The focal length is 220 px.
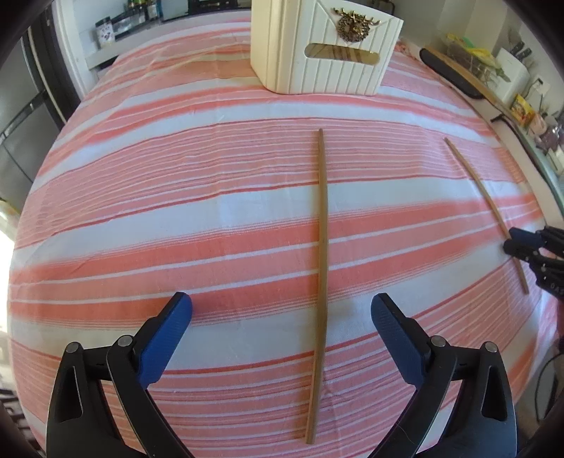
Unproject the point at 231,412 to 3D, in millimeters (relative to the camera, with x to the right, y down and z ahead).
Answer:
(-26, 95, 85)

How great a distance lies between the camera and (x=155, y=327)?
0.074 metres

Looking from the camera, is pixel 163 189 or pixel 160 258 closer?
pixel 160 258

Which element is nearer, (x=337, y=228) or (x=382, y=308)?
(x=382, y=308)

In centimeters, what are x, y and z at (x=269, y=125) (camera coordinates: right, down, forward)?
(-1.0, -9.6, 17.7)

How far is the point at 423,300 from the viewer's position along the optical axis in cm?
11.9

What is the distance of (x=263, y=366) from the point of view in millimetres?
99

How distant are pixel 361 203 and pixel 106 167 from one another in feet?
0.734

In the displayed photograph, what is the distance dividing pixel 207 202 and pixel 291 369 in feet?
0.376

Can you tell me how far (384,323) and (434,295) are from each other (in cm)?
6.5

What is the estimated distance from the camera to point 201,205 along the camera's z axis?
13.7 cm

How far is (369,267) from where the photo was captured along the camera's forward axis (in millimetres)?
127

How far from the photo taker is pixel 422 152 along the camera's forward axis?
18.5 centimetres

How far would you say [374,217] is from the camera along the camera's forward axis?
0.470ft

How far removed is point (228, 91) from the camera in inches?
7.94

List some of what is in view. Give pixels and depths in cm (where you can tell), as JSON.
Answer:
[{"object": "knife block", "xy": [513, 70]}, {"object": "darker chopstick", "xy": [323, 229], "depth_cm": 13.6}]

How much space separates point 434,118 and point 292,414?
0.378 meters

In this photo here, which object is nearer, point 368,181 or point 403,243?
point 403,243
